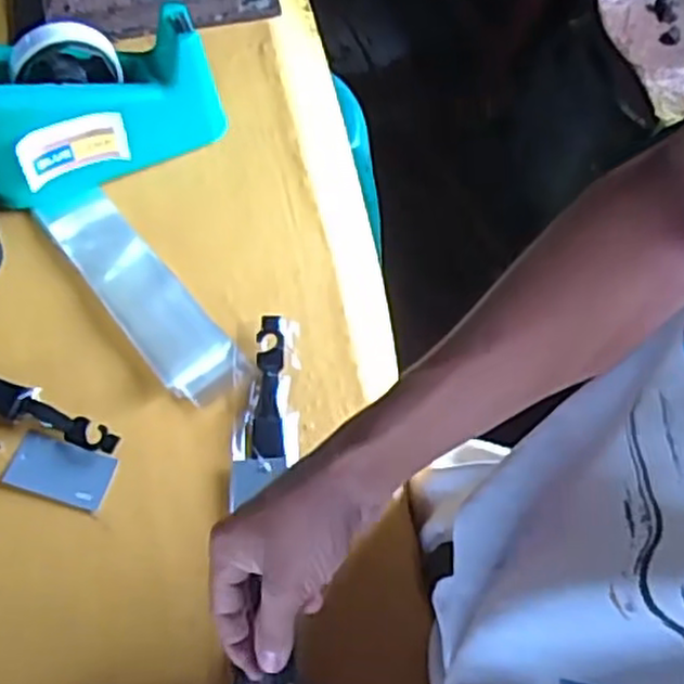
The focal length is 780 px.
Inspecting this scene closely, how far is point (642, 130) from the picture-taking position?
115.5cm

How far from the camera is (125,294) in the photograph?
1.957ft

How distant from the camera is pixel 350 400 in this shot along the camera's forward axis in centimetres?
58.5

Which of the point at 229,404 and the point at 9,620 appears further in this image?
the point at 229,404

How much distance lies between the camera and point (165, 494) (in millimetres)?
544

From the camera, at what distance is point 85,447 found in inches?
21.51

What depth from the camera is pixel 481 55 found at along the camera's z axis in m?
1.656

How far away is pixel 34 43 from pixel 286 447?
0.349m

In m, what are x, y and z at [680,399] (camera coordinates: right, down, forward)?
(0.117, 0.020, 0.279)

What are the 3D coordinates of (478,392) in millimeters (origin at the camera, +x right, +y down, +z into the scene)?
(69, 26, 403)

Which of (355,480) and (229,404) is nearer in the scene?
(355,480)

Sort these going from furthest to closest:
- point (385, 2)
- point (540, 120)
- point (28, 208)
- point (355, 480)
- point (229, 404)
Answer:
point (385, 2)
point (540, 120)
point (28, 208)
point (229, 404)
point (355, 480)

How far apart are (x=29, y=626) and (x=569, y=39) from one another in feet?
3.769

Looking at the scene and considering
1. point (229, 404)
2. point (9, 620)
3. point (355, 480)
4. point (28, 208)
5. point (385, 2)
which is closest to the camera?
point (355, 480)

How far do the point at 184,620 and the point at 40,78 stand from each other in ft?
1.323

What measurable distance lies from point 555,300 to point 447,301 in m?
1.380

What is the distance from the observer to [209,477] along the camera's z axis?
1.811ft

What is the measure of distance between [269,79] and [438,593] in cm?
47.1

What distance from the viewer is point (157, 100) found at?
0.614 metres

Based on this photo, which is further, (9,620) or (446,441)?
(9,620)

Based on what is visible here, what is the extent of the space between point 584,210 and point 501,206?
1.273 m

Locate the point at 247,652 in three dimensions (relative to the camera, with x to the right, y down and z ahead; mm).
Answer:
(-54, 176, 443)

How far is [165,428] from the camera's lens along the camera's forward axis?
0.560 meters
